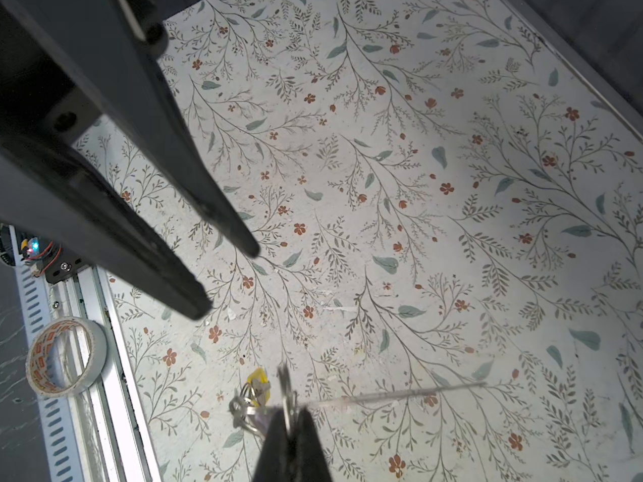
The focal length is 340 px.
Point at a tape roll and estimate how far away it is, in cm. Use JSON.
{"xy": [36, 364], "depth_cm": 43.3}
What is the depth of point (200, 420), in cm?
40.6
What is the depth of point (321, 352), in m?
0.410
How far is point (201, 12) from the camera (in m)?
0.605
